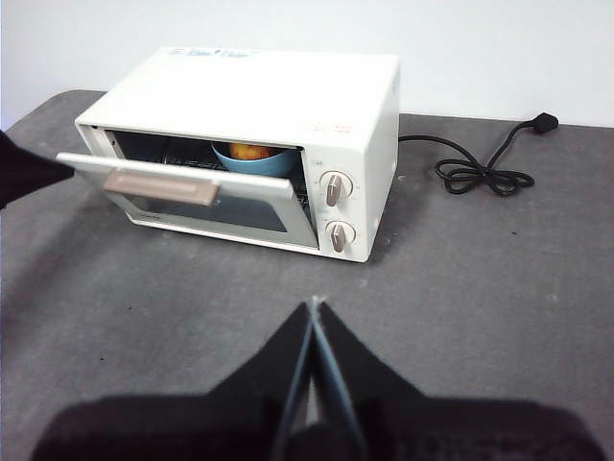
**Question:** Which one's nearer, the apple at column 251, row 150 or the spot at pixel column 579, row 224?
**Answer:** The apple at column 251, row 150.

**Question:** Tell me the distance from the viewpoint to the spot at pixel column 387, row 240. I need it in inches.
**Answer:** 23.9 inches.

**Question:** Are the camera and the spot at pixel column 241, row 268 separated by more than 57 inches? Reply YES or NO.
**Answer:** NO.

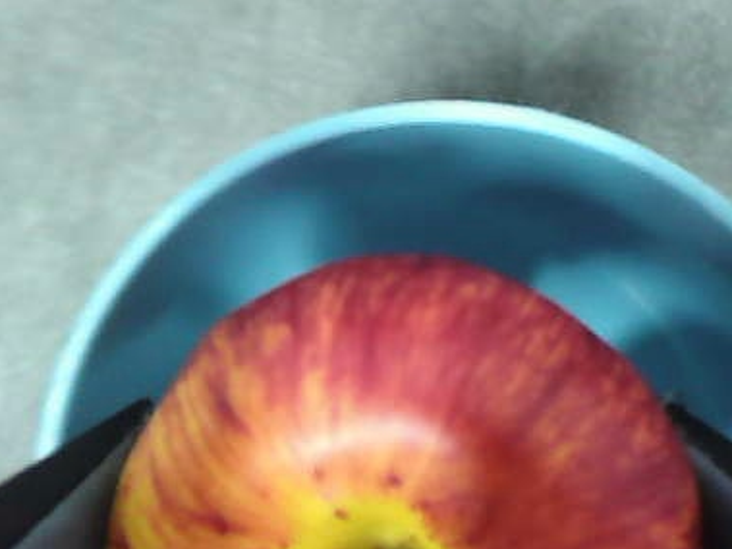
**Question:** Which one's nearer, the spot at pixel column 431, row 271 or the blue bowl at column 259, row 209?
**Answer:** The spot at pixel column 431, row 271.

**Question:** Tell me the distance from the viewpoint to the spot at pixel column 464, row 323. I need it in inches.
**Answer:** 3.7 inches.

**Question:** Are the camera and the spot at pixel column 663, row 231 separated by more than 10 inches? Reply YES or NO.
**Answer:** NO.

